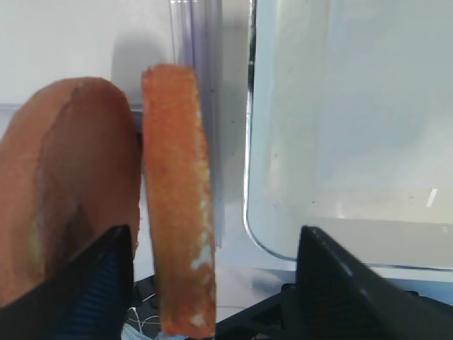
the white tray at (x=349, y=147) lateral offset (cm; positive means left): -6.7
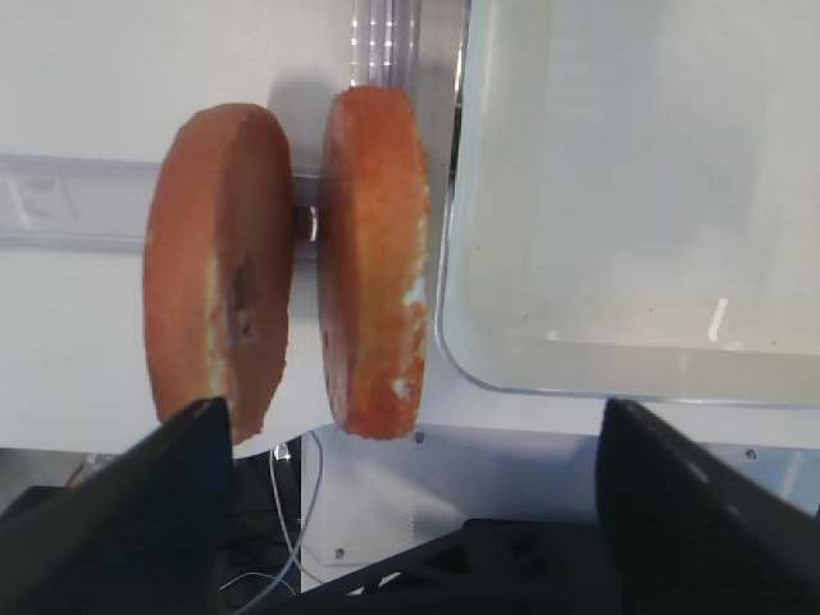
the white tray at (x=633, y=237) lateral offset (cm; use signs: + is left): -8.3
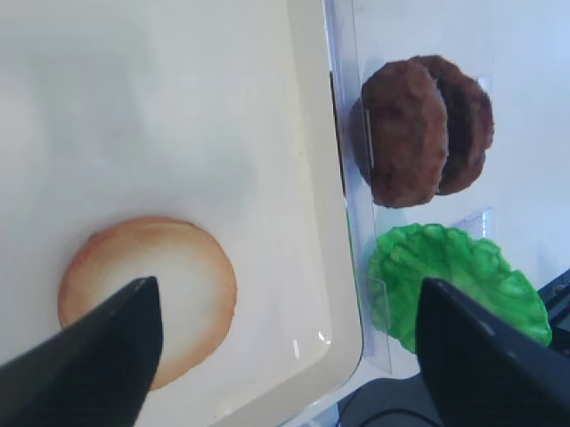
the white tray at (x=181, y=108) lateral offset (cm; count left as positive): 5.9
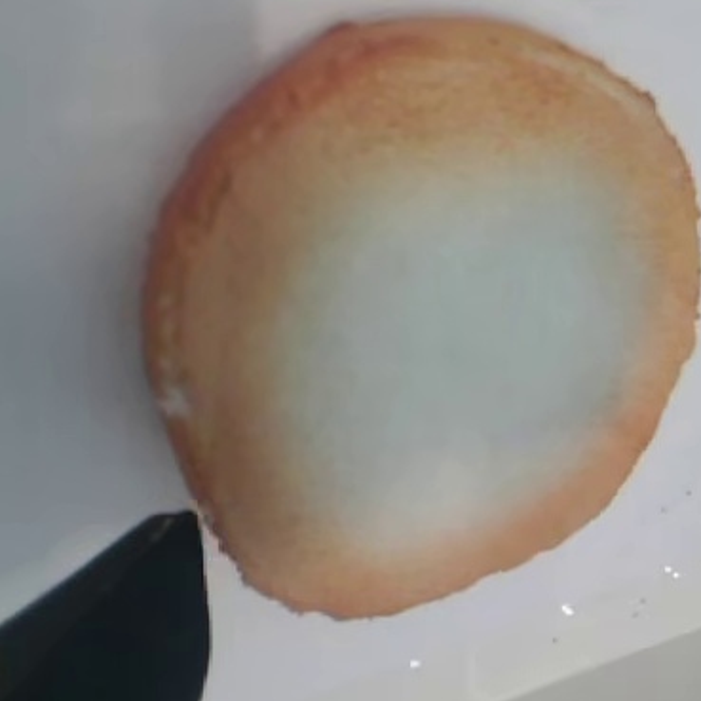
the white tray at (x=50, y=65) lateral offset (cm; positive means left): 5.1
